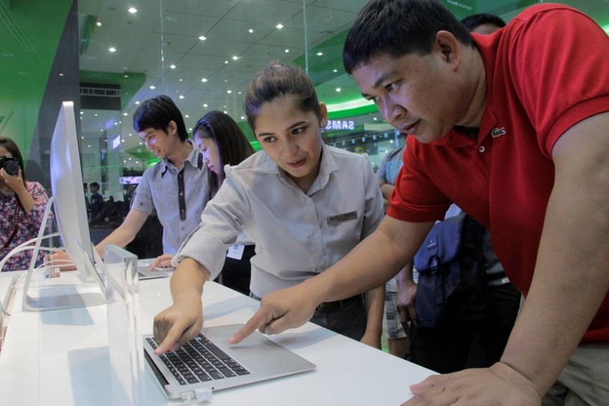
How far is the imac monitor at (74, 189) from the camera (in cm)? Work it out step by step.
Edges: (71, 101), (80, 274)
Real size ≈ 33.6 cm
Size in pixels = √((80 - 71)² + (274 - 101)²) = 173 px
Focal length ≈ 480 px
Depth = focal length · real size / size in pixels = 480 · 33.6 / 173 = 93.2 cm
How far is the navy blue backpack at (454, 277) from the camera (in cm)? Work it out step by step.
Edges: (448, 217), (451, 324)
Real size ≈ 35.7 cm
Size in pixels = √((451 - 448)² + (324 - 217)²) = 107 px
Depth = focal length · real size / size in pixels = 480 · 35.7 / 107 = 160.1 cm
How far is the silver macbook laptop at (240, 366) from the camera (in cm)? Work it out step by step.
Edges: (159, 384), (313, 363)
Real size ≈ 26.3 cm
Size in pixels = √((313 - 159)² + (384 - 363)²) = 155 px
Depth = focal length · real size / size in pixels = 480 · 26.3 / 155 = 81.4 cm
